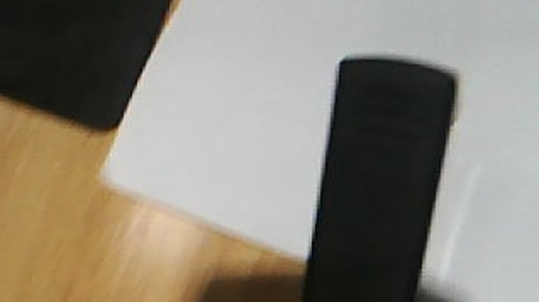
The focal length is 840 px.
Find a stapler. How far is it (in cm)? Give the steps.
Position in the image: (370, 285)
Edge pixels: (306, 262), (418, 281)
Size in pixels = sqrt((418 - 306)**2 + (281 - 262)**2) = 114 px
Physical size ~ 3.2 cm
Distance = focal length * physical size / size in pixels = 840 * 3.2 / 114 = 23.6 cm
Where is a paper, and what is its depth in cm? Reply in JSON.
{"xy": [480, 48], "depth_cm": 30.3}
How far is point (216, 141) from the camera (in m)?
0.329
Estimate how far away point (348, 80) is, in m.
0.235
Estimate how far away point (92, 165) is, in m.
0.350
